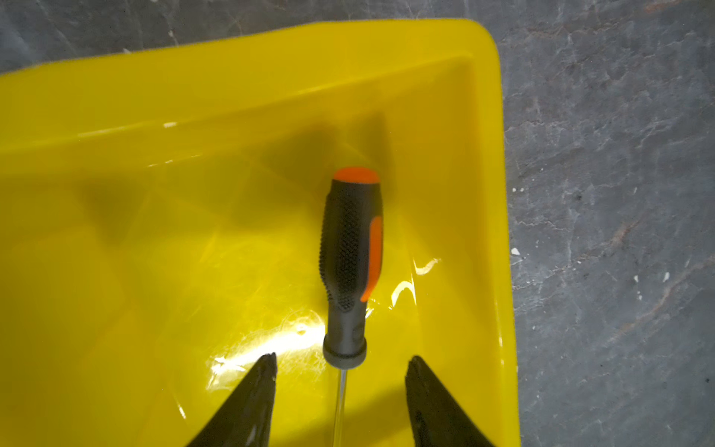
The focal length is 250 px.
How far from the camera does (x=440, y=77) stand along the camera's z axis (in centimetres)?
9.7

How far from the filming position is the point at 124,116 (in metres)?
0.066

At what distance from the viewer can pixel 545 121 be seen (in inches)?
7.43

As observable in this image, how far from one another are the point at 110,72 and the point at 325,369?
0.176 meters

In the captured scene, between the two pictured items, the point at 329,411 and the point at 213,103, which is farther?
the point at 329,411

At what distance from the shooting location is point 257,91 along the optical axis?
73 mm

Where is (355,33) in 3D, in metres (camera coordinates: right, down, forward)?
(0.003, -0.053, 0.076)

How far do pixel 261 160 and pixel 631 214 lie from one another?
32.6cm

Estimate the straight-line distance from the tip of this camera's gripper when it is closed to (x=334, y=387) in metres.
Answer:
0.102

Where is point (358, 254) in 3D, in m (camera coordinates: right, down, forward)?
(0.007, 0.014, 0.119)

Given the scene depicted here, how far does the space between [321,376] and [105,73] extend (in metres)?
0.180

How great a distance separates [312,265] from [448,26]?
125 millimetres

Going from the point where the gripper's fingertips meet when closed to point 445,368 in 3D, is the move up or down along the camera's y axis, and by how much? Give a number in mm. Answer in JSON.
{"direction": "down", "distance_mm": 38}

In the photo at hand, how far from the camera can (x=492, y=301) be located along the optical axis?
106 millimetres

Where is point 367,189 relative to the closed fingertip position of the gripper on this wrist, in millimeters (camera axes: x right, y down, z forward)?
(12, -65, 23)

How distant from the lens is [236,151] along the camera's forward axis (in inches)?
5.24

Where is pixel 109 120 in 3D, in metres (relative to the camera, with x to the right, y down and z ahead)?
(-0.061, -0.025, 0.065)

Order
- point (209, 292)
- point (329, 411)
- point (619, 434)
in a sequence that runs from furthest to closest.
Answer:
point (619, 434) → point (329, 411) → point (209, 292)

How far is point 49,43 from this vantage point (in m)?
0.110

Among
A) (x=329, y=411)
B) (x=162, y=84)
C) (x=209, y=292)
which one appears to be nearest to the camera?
(x=162, y=84)

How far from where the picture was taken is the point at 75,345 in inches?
3.83

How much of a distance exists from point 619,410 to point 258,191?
1.453 feet

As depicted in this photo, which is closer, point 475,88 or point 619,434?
point 475,88

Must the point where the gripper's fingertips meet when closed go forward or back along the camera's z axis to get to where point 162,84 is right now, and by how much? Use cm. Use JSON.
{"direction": "back", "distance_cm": 2.7}

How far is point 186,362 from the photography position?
0.146 metres

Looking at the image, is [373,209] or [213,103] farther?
[373,209]

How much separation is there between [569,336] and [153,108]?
342 millimetres
